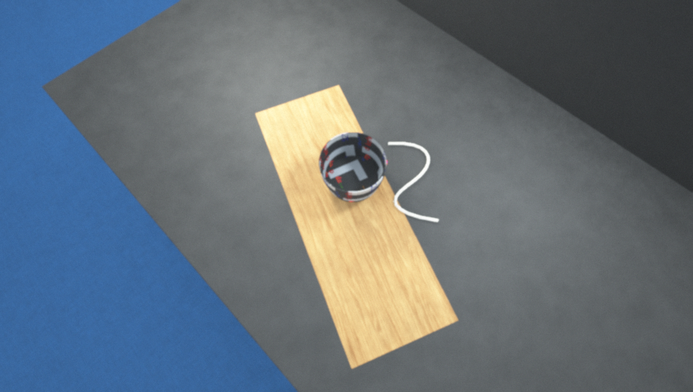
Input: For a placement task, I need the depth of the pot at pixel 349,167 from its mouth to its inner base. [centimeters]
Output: Approximately 8.1 centimetres
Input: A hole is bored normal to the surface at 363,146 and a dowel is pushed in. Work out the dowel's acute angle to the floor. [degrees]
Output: Approximately 9 deg
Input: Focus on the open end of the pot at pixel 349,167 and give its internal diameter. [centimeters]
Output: Approximately 14.2 centimetres
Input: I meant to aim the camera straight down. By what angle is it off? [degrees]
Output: Approximately 23 deg
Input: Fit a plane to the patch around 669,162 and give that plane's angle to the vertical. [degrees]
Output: Approximately 0 deg
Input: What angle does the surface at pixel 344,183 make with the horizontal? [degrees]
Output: Approximately 0 deg
